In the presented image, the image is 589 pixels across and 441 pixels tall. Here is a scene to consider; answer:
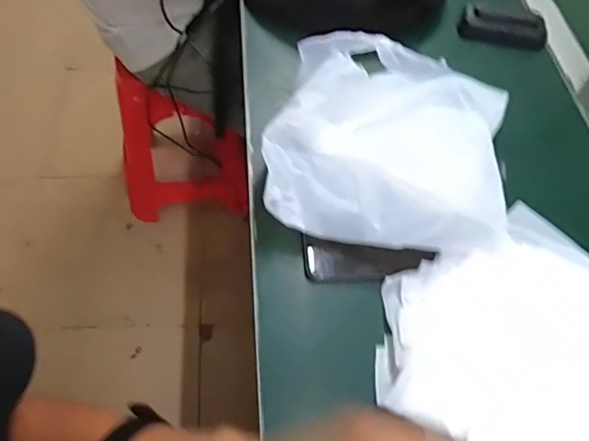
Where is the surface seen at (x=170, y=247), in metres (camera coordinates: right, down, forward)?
(-0.368, 0.080, 1.327)

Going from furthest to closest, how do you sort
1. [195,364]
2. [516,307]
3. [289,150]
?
[195,364] > [289,150] > [516,307]

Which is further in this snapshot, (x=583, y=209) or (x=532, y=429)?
(x=583, y=209)

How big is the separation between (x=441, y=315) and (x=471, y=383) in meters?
0.060

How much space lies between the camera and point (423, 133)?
50.6 centimetres

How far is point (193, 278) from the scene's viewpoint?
49.95 inches

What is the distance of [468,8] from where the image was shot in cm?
67.7

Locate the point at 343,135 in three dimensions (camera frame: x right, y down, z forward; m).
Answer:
(0.049, -0.088, 0.501)

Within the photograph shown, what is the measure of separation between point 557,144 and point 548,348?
28.6 cm

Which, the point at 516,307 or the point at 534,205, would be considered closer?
the point at 516,307

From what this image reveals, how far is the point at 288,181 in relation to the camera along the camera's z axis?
1.510 feet

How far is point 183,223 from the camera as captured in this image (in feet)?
4.420

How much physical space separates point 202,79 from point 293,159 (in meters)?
0.570

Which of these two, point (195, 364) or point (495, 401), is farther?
point (195, 364)

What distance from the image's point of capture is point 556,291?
1.390 feet

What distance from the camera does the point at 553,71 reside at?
637mm

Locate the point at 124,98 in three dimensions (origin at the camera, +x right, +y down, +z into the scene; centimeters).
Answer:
(-40.7, -28.8, 109.1)

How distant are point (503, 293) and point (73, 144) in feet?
7.354

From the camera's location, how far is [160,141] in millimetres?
1499

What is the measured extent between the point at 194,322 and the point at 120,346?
8.04 inches

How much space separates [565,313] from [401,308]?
138mm

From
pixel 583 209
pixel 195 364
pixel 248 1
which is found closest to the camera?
pixel 583 209

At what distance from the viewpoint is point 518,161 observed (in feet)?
1.924
